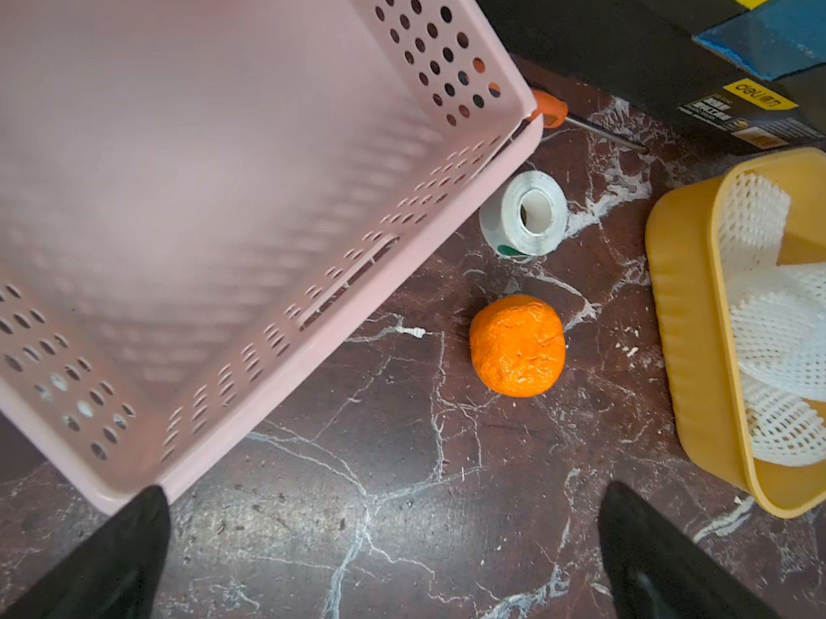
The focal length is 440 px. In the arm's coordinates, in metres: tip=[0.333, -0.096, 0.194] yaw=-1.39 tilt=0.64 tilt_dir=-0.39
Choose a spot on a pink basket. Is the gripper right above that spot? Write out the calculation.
Pink basket: pixel (136, 185)
Going straight down, the gripper lands at: (273, 363)
Error right in the picture ≈ -0.074 m
Error up in the picture ≈ 0.095 m
Picture right, in the arm's axes = (cos(yaw), sin(yaw)) = (cos(-1.39), sin(-1.39)) = (0.180, -0.984)
Picture up, in the arm's axes = (-sin(yaw), cos(yaw)) = (0.984, 0.180)
Move = error right × picture right + error up × picture up = -0.074 × (0.180, -0.984) + 0.095 × (0.984, 0.180) = (0.080, 0.090) m
Target = tip + move = (0.333, -0.096) + (0.080, 0.090) = (0.413, -0.006) m
Distance to move = √(0.080² + 0.090²) = 0.120 m
Lined up (within 0.02 m)? 0.120 ≥ 0.02, so no
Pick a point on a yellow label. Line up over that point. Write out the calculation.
Yellow label: pixel (770, 99)
Going straight down, the gripper lands at: (273, 363)
Error right in the picture ≈ 0.319 m
Error up in the picture ≈ 0.162 m
Picture right, in the arm's axes = (cos(yaw), sin(yaw)) = (cos(-1.39), sin(-1.39)) = (0.180, -0.984)
Picture up, in the arm's axes = (-sin(yaw), cos(yaw)) = (0.984, 0.180)
Move = error right × picture right + error up × picture up = 0.319 × (0.180, -0.984) + 0.162 × (0.984, 0.180) = (0.217, -0.285) m
Target = tip + move = (0.333, -0.096) + (0.217, -0.285) = (0.550, -0.381) m
Distance to move = √(0.217² + (-0.285)²) = 0.358 m
Lined up already (within 0.02 m)? 0.358 ≥ 0.02, so no
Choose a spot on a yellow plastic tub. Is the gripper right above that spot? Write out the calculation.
Yellow plastic tub: pixel (684, 255)
Going straight down, the gripper lands at: (273, 363)
Error right in the picture ≈ 0.285 m
Error up in the picture ≈ 0.063 m
Picture right, in the arm's axes = (cos(yaw), sin(yaw)) = (cos(-1.39), sin(-1.39)) = (0.180, -0.984)
Picture up, in the arm's axes = (-sin(yaw), cos(yaw)) = (0.984, 0.180)
Move = error right × picture right + error up × picture up = 0.285 × (0.180, -0.984) + 0.063 × (0.984, 0.180) = (0.113, -0.269) m
Target = tip + move = (0.333, -0.096) + (0.113, -0.269) = (0.446, -0.365) m
Distance to move = √(0.113² + (-0.269)²) = 0.292 m
Lined up (within 0.02 m)? 0.292 ≥ 0.02, so no
